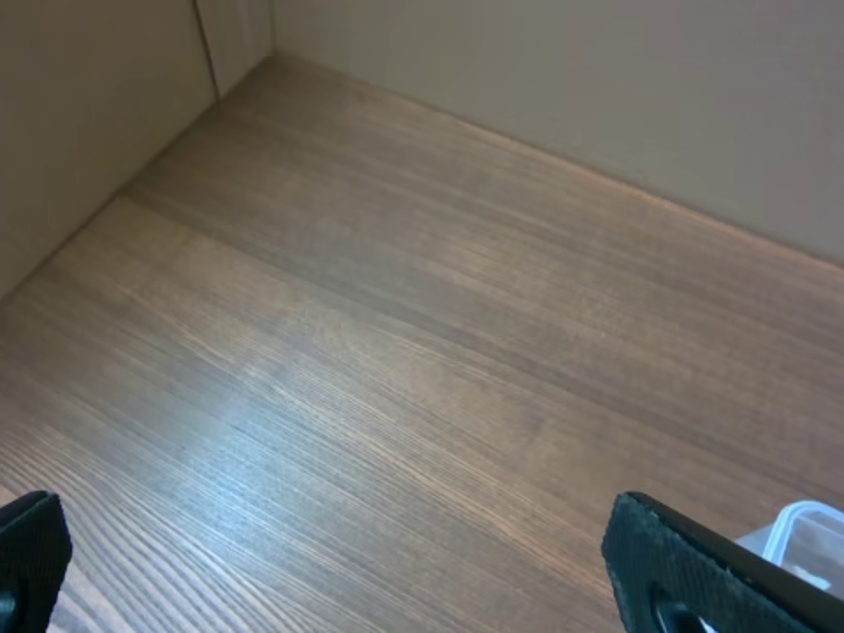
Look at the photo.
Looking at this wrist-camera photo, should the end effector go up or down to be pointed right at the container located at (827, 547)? down
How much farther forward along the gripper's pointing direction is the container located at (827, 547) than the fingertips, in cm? approximately 17.4 cm
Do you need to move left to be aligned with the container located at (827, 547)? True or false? false
